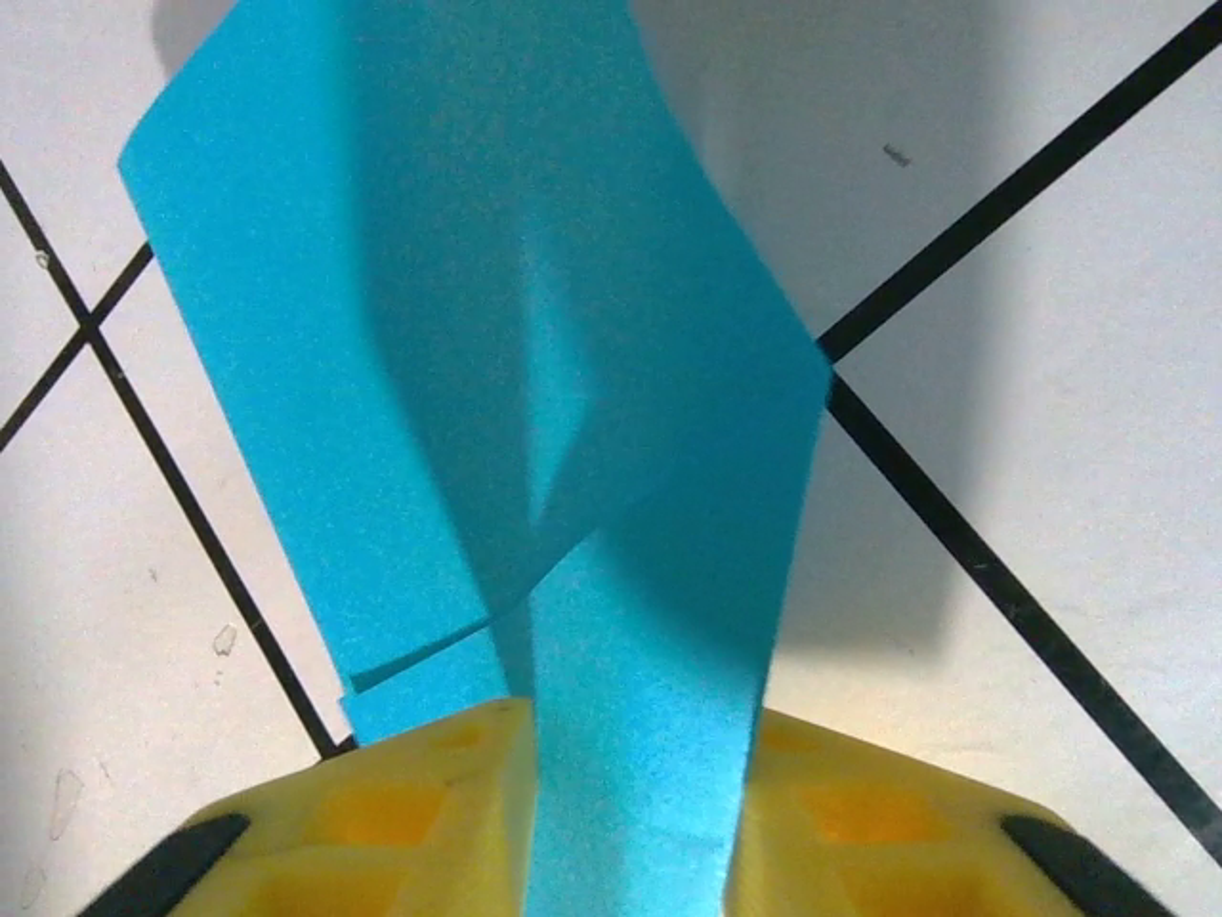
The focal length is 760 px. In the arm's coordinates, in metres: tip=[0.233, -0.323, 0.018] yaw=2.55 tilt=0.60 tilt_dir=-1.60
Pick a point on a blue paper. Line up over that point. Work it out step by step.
Blue paper: at (520, 381)
Going straight down, the gripper lands at: (618, 738)
Offset right in the picture ≈ -0.015 m
Offset up in the picture ≈ 0.046 m
Picture right, in the arm's axes = (cos(yaw), sin(yaw)) = (cos(2.55), sin(2.55)) = (-0.830, 0.558)
Picture up, in the arm's axes = (-sin(yaw), cos(yaw)) = (-0.558, -0.830)
Move = offset right * picture right + offset up * picture up = -0.015 * (-0.830, 0.558) + 0.046 * (-0.558, -0.830) = (-0.013, -0.047) m
Goal = tip + move = (0.233, -0.323) + (-0.013, -0.047) = (0.220, -0.370) m
Distance to move = sqrt((-0.013)^2 + (-0.047)^2) = 0.049 m
Lined up before the move (within 0.02 m)? 0.049 >= 0.02, so no
